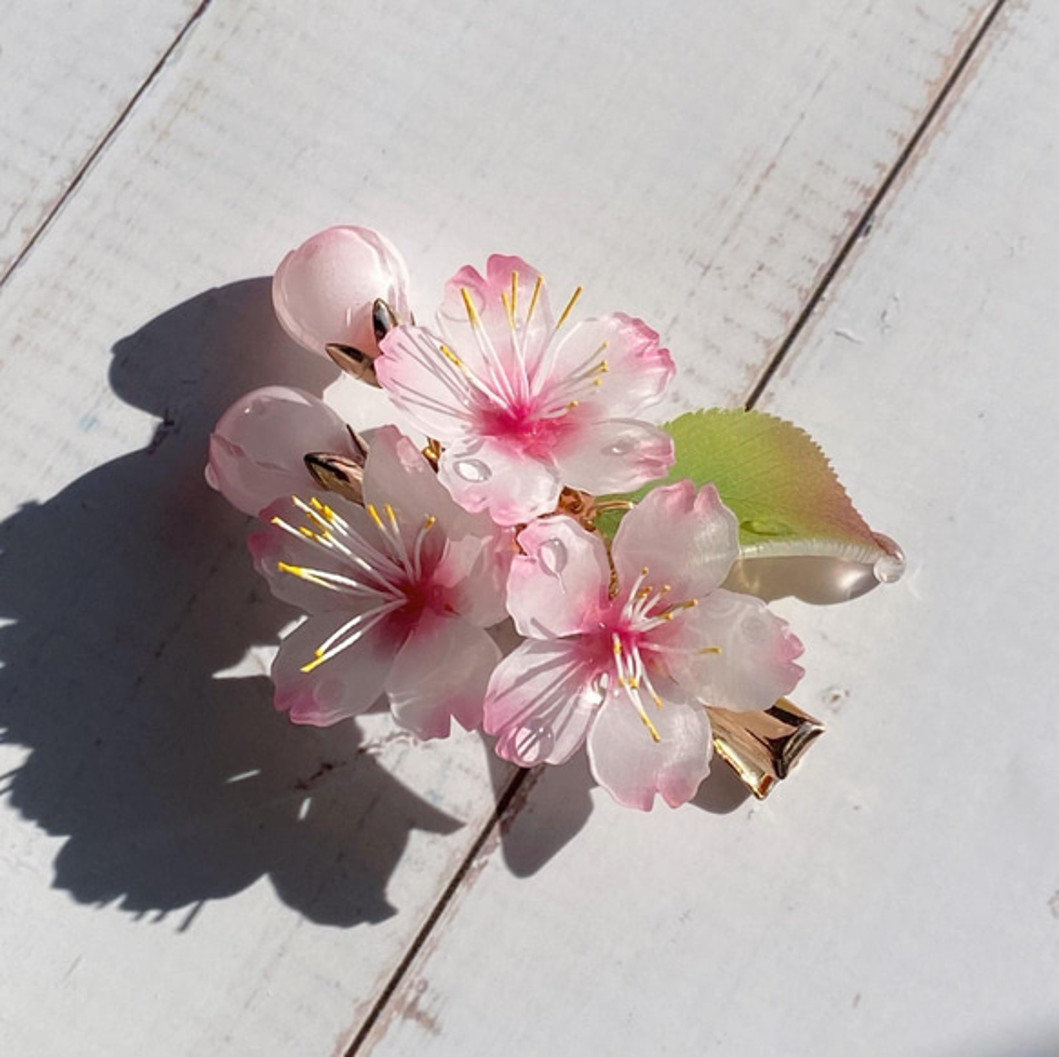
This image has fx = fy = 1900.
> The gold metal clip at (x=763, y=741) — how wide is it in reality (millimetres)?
Approximately 11 mm.
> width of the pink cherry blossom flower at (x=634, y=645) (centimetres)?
Around 2.8 cm, I'd say.
